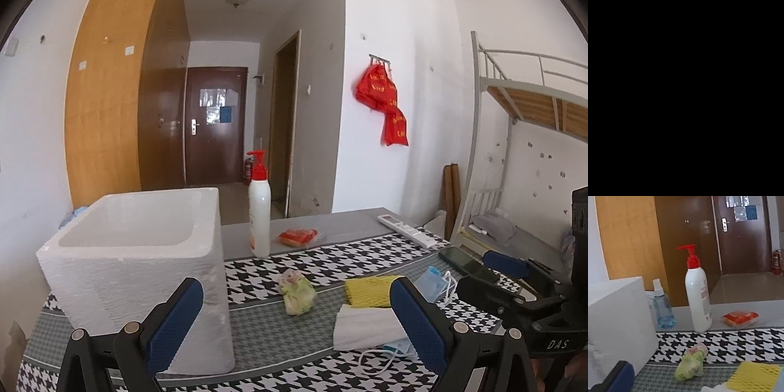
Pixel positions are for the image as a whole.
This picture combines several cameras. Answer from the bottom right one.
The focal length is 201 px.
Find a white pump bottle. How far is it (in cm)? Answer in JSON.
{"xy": [698, 299], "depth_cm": 43.6}
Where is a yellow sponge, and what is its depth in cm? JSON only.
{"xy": [756, 381], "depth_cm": 27.7}
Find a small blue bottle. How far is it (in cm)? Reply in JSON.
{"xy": [663, 309], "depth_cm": 49.7}
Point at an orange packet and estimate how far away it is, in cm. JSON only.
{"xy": [740, 318], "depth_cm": 45.7}
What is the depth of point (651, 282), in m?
1.582
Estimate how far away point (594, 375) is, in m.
0.263
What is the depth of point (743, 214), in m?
3.523
